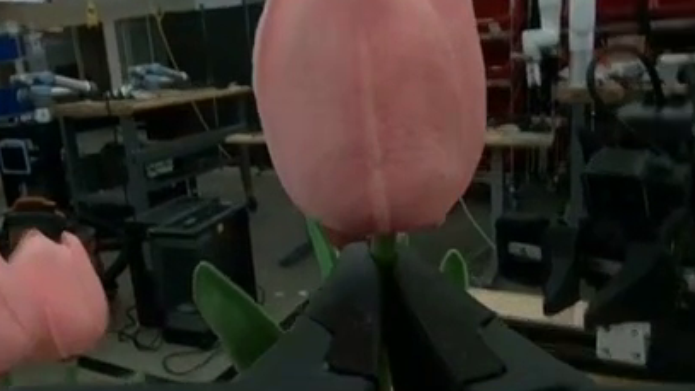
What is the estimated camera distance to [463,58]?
0.300 ft

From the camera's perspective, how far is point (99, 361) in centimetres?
230.2

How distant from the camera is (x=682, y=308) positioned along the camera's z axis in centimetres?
39.5

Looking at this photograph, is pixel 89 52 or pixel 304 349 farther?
pixel 89 52

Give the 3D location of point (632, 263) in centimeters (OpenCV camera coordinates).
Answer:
(19.7, 4.7, 38.5)

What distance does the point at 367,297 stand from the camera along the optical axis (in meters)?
0.081

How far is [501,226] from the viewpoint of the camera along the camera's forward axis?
1.577 ft

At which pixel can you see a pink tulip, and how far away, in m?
(371, 70), 0.086 m

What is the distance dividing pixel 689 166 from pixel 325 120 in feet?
1.341

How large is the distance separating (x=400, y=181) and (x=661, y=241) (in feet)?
1.208

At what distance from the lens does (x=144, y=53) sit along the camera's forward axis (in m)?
4.881

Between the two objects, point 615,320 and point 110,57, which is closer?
point 615,320

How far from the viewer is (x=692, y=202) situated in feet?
1.373

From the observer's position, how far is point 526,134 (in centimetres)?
252.7

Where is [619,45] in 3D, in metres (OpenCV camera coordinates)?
(1.362, -0.755, 2.754)

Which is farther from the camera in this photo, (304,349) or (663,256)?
(663,256)

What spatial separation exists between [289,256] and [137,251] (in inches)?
37.95

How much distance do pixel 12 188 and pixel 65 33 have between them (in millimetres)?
2026
